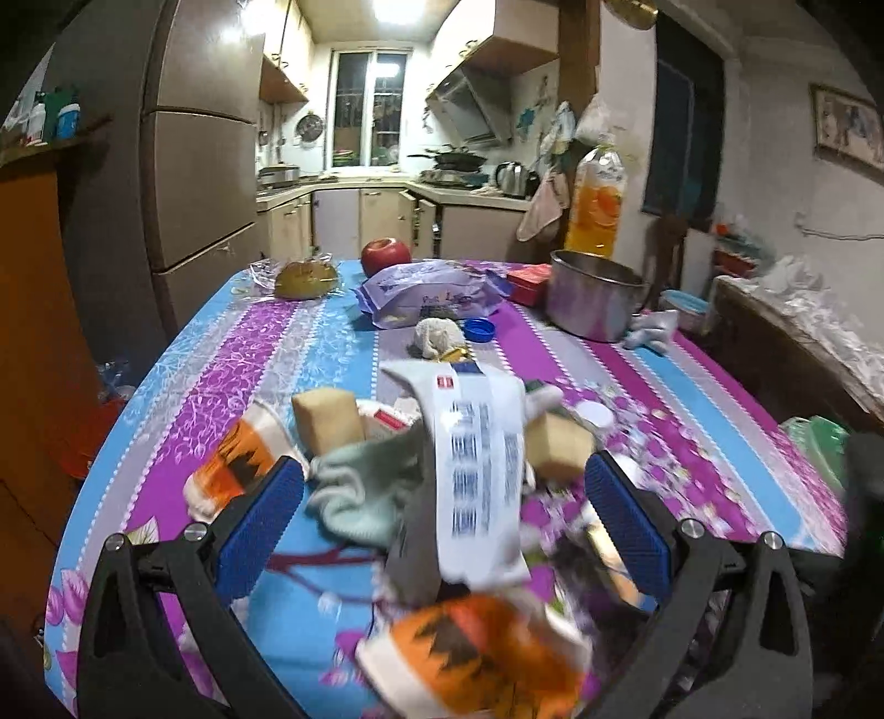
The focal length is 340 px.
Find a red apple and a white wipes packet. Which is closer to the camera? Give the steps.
Red apple: at (387, 251), depth ≈ 48.6 cm
White wipes packet: at (475, 464), depth ≈ 13.7 cm
Compare the depths: 13.7 < 48.6
Closer: white wipes packet
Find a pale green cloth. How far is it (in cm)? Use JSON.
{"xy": [359, 492], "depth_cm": 18.8}
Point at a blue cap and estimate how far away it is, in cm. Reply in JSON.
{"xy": [478, 330], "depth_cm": 40.4}
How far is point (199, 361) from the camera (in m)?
0.309
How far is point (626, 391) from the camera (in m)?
0.332
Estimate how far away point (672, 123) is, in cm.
115.5
